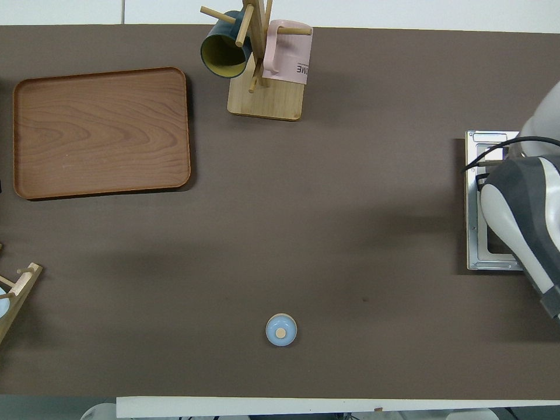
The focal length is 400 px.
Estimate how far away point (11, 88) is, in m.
0.87
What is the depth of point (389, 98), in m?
0.88
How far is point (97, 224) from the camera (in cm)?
84.2
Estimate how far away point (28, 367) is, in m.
0.81
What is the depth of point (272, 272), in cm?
84.2
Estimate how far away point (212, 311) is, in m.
0.84
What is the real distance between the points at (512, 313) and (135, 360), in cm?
78.7
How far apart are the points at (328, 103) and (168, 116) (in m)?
0.35
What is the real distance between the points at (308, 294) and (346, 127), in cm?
36.9
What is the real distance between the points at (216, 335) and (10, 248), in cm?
47.0
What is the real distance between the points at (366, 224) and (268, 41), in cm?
41.3
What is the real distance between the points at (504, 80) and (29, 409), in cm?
196.6
